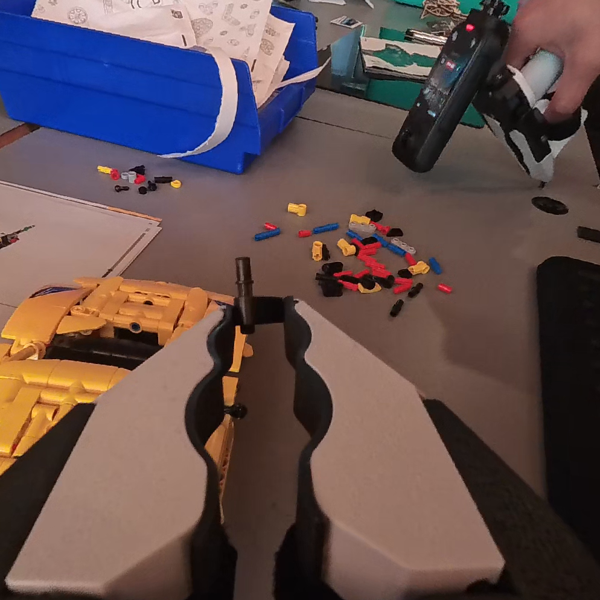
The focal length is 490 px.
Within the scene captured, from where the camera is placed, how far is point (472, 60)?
0.41 meters

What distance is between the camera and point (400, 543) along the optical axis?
6.6 cm

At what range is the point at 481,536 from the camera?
68 mm

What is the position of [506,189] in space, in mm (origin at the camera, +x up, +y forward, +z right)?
(107, 533, 209)

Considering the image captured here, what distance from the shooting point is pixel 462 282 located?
395mm

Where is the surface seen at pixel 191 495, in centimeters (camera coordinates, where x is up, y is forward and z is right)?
(-3.1, 7.1, -1.7)

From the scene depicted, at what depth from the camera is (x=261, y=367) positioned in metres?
0.29

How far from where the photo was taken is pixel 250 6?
524 mm

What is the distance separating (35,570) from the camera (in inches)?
2.30

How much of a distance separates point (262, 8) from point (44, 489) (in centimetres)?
54.6

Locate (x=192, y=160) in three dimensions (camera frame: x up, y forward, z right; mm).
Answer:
(131, 489, -108)

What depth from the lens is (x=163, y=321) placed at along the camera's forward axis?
25.4cm

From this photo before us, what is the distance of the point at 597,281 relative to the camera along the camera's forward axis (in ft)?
1.26
